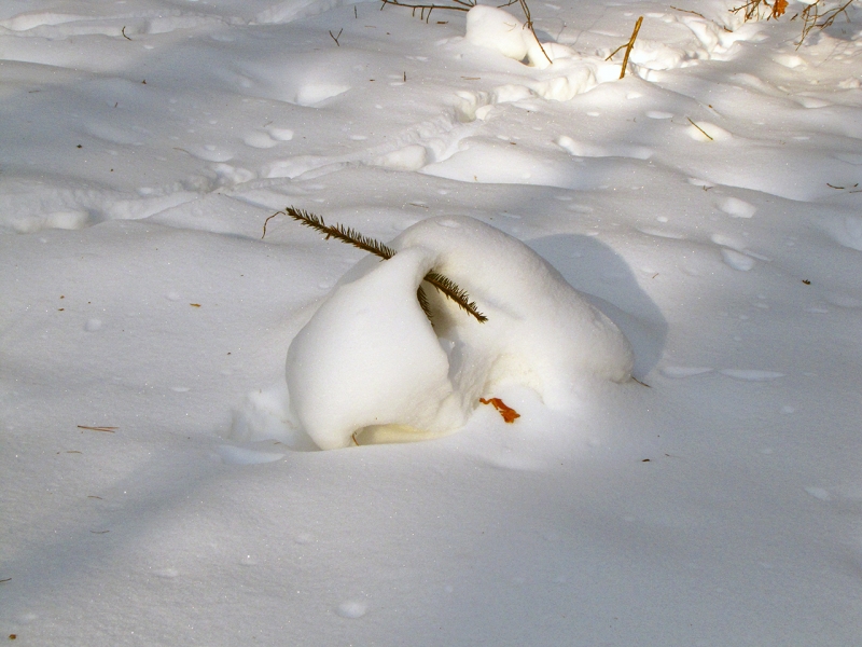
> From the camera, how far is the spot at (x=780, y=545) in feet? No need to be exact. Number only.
4
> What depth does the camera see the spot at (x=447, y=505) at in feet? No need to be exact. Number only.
4
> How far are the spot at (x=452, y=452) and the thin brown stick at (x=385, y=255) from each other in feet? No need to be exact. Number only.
1
